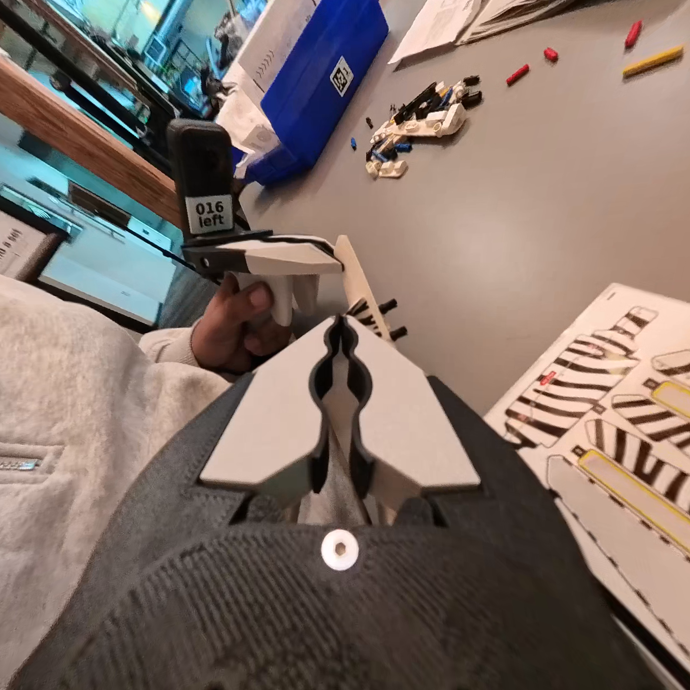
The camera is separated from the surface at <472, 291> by 0.183 meters.
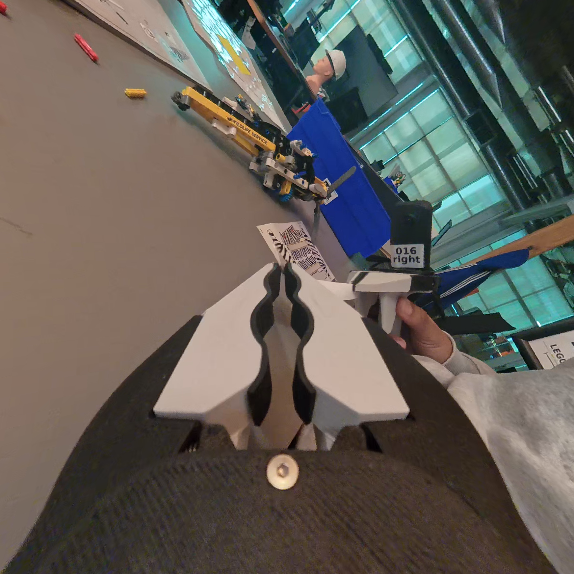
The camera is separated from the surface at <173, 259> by 0.163 meters.
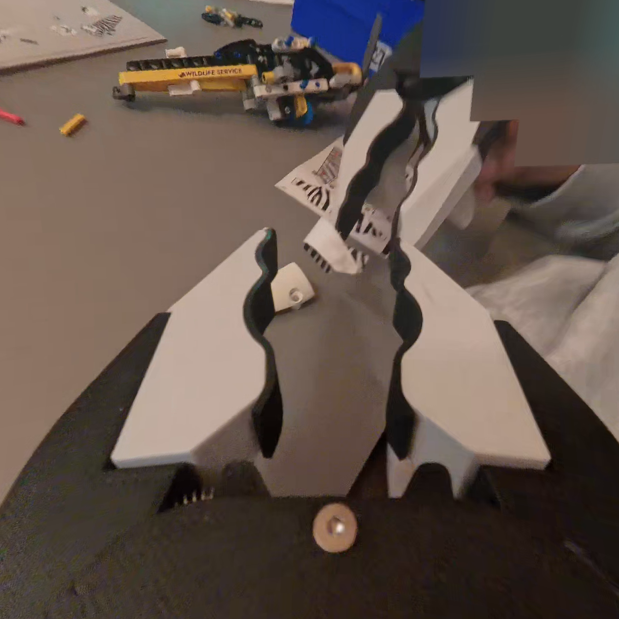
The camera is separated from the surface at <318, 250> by 0.158 meters.
